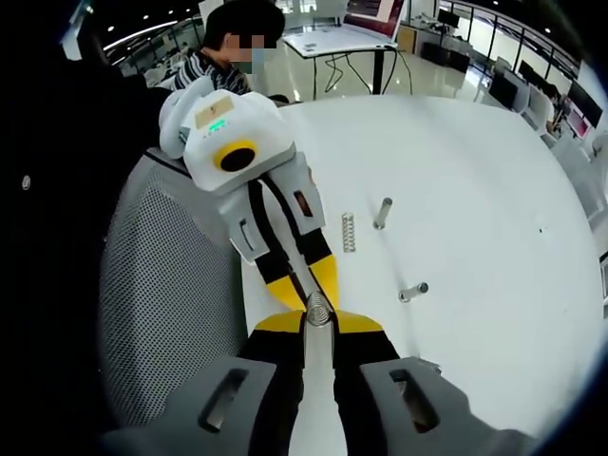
(1) What is the distance between the camera and the spot at (193, 224)? A rough figure will do.
Solution: 23 cm
(2) I'd like the distance from the camera to the spot at (156, 206). A rough figure will do.
Solution: 18 cm
(3) Relative to the camera, is the spot at (420, 277) nearer than the spot at (294, 158)?
Solution: no
(4) how far is the spot at (449, 102) from the spot at (294, 158) in real life
A rough figure will do.
Solution: 65 cm
(5) Range to the spot at (295, 151)? A rough figure will do.
Solution: 15 cm
(6) Let me know the depth of the spot at (449, 102). A rough figure will do.
Solution: 45 cm
